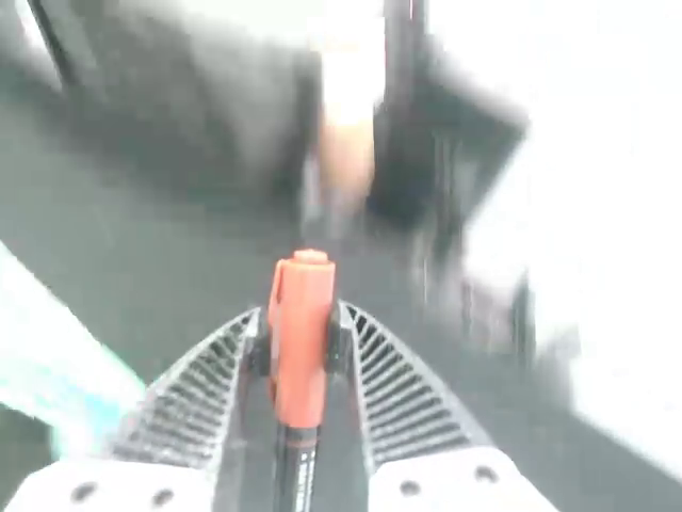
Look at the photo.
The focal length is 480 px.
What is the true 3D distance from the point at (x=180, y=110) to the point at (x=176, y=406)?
About 0.606 m.
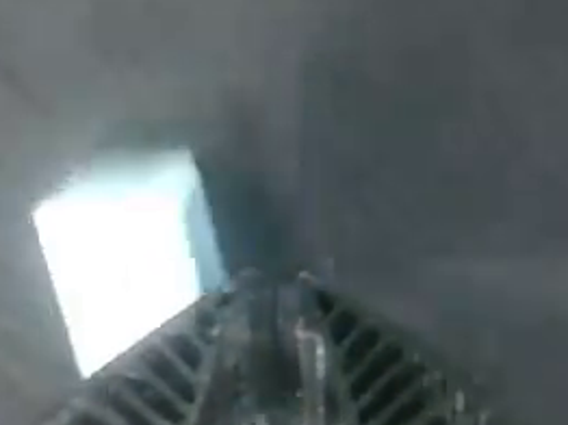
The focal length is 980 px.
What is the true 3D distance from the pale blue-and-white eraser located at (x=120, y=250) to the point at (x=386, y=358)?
About 0.042 m.
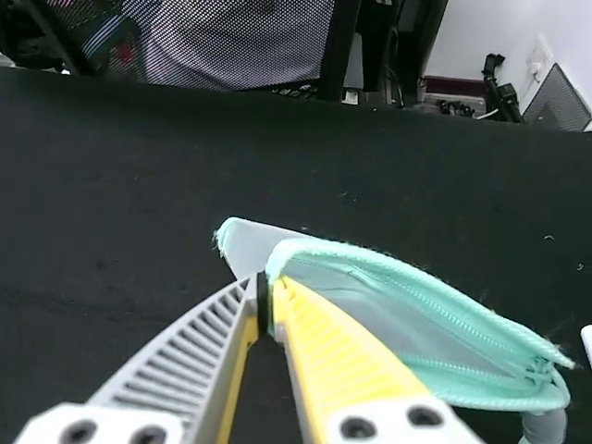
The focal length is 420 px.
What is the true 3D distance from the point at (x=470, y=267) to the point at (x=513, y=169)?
About 0.153 m.
